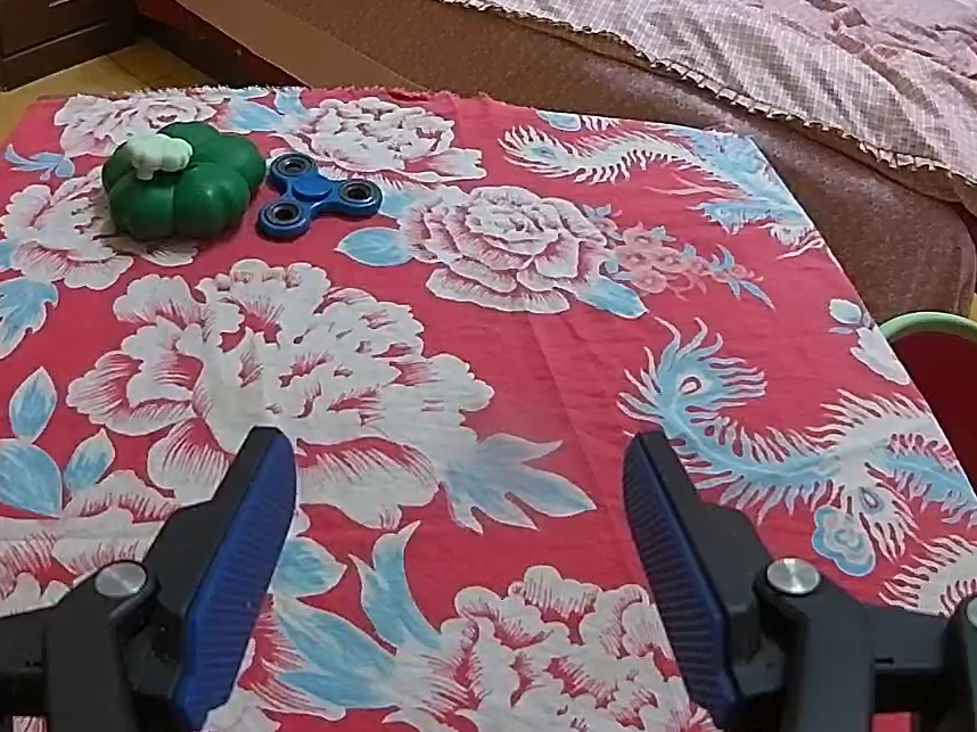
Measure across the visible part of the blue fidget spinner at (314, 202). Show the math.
True size ≈ 5.8 cm
Edges: (276, 194), (373, 215)
Apparent size = √((373 − 276)² + (215 − 194)²) = 99 px
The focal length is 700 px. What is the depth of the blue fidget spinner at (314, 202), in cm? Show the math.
Depth = focal length × true size / apparent size = 700 × 5.8 / 99 = 41.0 cm
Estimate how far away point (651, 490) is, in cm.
10.2
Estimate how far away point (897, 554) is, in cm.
26.0
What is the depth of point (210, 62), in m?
1.524
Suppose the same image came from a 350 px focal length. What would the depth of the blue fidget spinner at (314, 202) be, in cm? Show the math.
Depth = focal length × true size / apparent size = 350 × 5.8 / 99 = 20.5 cm
